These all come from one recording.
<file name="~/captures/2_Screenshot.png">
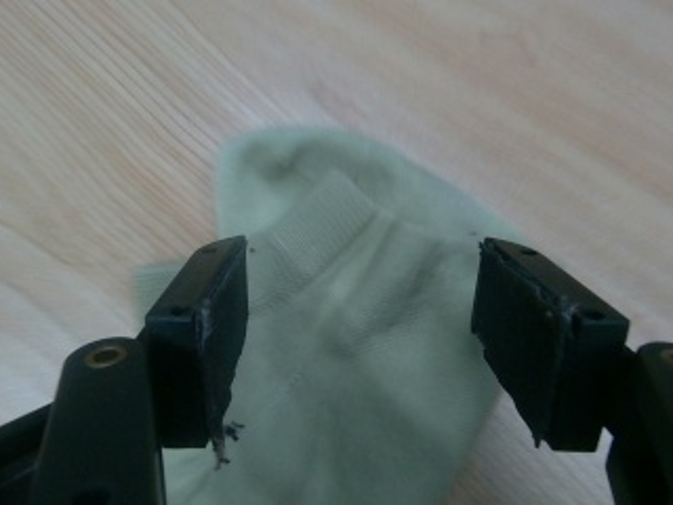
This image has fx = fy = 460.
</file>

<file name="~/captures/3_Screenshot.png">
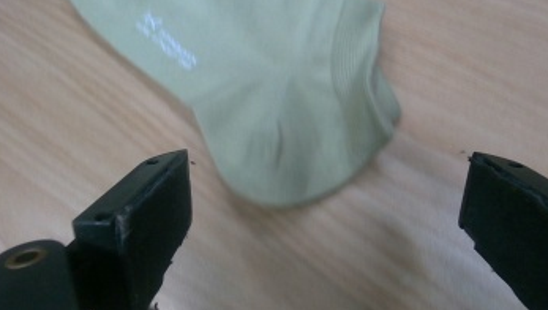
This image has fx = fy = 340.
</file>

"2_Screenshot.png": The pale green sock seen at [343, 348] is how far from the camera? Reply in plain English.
About 10 cm.
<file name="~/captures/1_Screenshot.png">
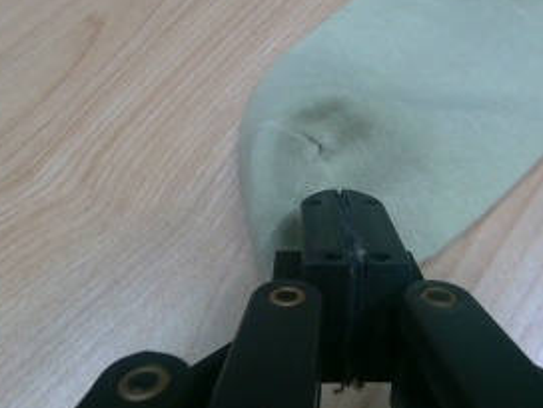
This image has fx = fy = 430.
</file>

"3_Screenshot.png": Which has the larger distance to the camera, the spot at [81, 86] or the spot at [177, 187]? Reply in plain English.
I think the spot at [81, 86].
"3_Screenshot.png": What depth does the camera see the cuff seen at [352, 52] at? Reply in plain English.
It's 16 cm away.
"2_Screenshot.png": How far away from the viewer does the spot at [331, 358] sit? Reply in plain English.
10 cm.
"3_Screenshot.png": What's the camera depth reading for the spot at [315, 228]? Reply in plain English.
Its depth is about 12 cm.
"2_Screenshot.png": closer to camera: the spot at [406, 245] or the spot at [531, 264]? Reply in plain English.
The spot at [531, 264] is nearer.
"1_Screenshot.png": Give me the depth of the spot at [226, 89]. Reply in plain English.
Estimated at 14 cm.
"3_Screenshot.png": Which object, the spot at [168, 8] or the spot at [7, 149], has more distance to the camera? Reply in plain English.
The spot at [168, 8], it's more distant.
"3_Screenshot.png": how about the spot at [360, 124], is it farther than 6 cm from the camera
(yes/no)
Yes.
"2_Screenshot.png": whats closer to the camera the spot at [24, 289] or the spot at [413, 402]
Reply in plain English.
I'd say the spot at [413, 402].
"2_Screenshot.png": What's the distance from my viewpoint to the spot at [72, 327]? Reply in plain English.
Somewhere near 12 cm.
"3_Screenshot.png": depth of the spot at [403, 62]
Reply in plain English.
Its depth is about 15 cm.
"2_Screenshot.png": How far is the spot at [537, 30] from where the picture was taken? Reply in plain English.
The camera is 16 cm from the spot at [537, 30].
